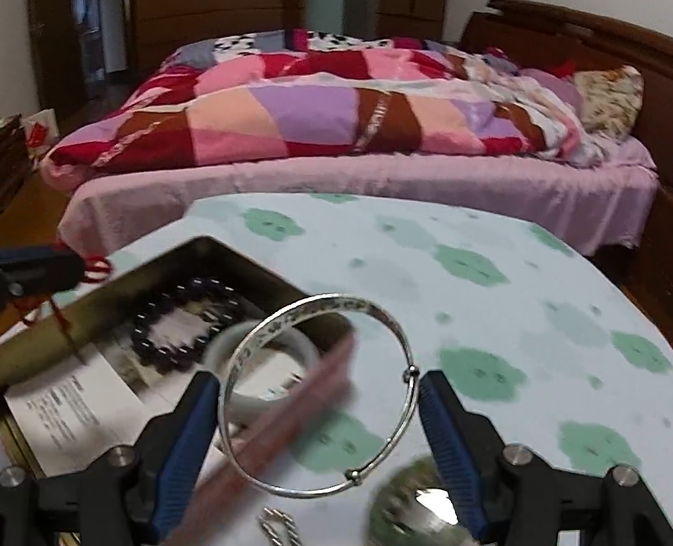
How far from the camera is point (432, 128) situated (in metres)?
0.961

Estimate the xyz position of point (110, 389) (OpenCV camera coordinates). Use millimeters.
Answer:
(-143, 74, 214)

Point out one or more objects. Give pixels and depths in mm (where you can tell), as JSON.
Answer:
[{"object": "bed", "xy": [360, 147], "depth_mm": 908}, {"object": "round table", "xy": [521, 302], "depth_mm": 311}, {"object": "silver bangle", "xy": [321, 392]}, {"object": "green bracelet", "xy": [418, 521]}]

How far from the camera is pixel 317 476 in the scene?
0.642 feet

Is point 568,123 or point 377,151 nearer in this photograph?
point 377,151

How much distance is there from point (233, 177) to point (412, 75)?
28.60 inches

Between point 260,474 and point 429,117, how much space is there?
3.221ft

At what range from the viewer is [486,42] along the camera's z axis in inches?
85.15

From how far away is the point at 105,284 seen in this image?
227 mm

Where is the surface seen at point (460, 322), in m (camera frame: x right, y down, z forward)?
(0.095, 0.038, 0.293)

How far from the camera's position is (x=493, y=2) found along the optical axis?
6.850 feet

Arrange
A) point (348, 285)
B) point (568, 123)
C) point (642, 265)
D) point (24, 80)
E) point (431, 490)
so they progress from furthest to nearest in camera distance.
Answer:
point (24, 80) → point (642, 265) → point (568, 123) → point (348, 285) → point (431, 490)

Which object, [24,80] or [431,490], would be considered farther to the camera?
[24,80]

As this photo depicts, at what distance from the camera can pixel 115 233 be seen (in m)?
0.781

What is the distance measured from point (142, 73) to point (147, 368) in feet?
10.859

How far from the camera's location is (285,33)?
71.57 inches

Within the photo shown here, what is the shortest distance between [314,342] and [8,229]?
188.8cm

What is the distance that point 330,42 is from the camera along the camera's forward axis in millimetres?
1869
